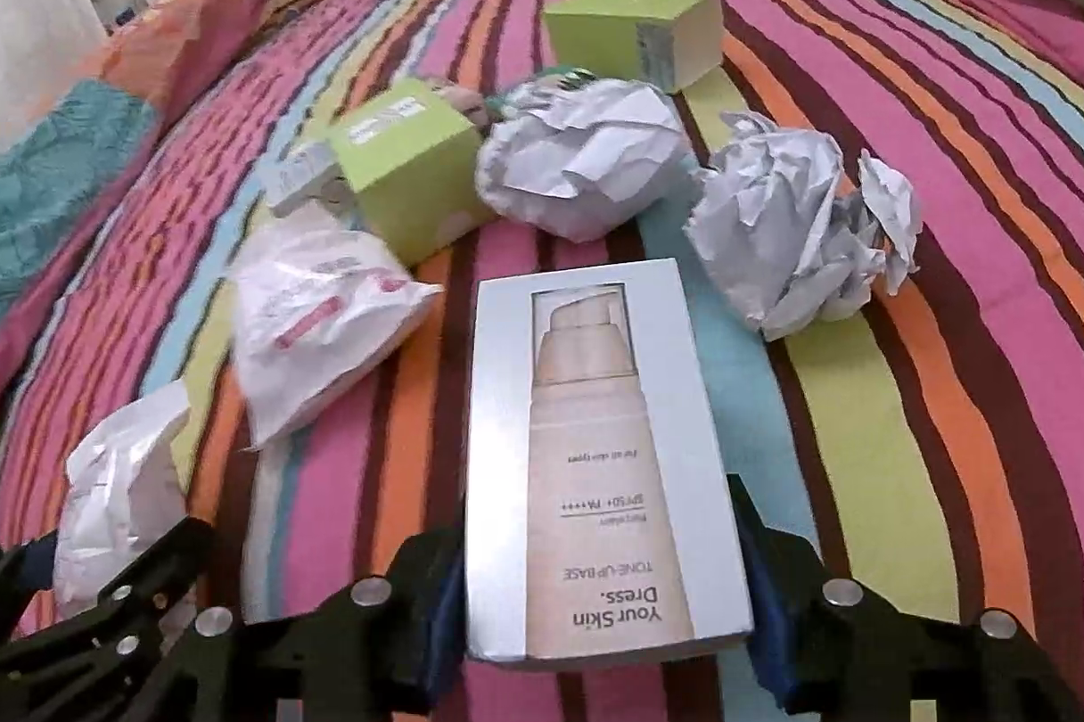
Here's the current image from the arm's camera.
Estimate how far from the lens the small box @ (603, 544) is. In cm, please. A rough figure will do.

Approx. 9 cm

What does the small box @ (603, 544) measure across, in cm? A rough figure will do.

Approx. 5 cm

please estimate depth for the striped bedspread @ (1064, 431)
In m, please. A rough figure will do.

Approx. 0.13 m

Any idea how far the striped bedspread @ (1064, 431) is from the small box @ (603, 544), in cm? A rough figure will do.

Approx. 15 cm

